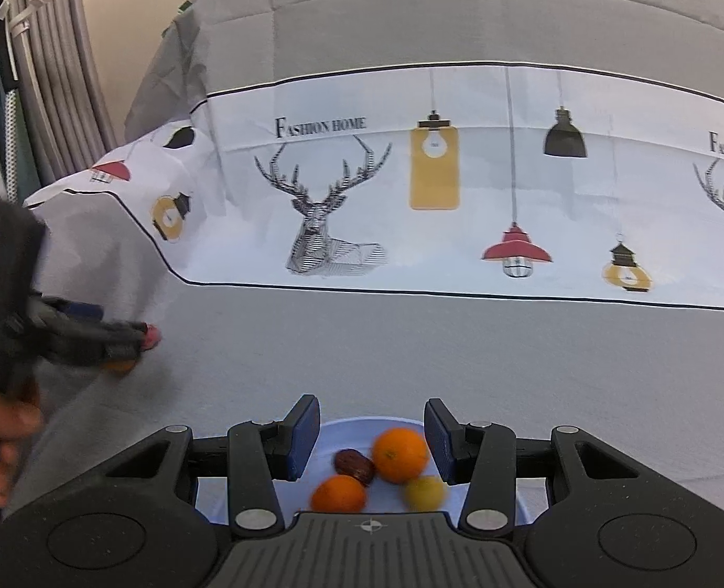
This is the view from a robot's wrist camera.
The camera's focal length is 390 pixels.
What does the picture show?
A black gripper is in front of a pale blue dish of fruit on a grey cloth with a printed white band showing a deer and lamps.
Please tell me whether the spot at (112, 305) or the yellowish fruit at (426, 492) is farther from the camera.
The spot at (112, 305)
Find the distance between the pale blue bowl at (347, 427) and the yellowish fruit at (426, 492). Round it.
7 cm
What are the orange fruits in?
A pale blue dish
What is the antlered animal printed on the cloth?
It is a deer.
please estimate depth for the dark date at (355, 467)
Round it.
24 cm
